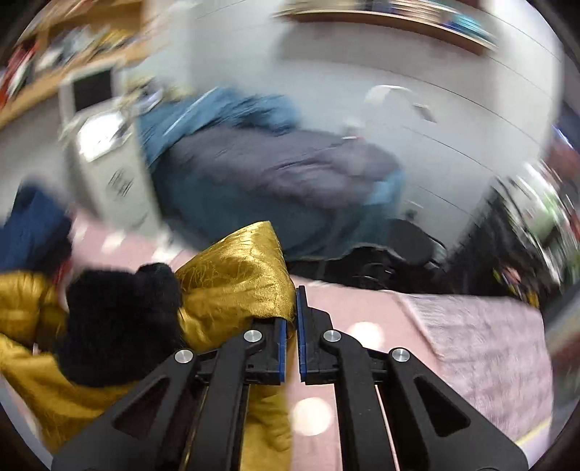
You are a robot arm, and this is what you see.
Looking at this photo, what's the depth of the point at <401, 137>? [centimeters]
approximately 107.7 cm
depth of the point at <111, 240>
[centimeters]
approximately 49.9 cm
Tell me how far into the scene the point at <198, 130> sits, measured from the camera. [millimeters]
approximately 1224 mm
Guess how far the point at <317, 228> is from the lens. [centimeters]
approximately 84.7 cm
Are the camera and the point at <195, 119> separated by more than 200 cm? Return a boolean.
false
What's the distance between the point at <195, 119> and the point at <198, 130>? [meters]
approximately 0.104 m
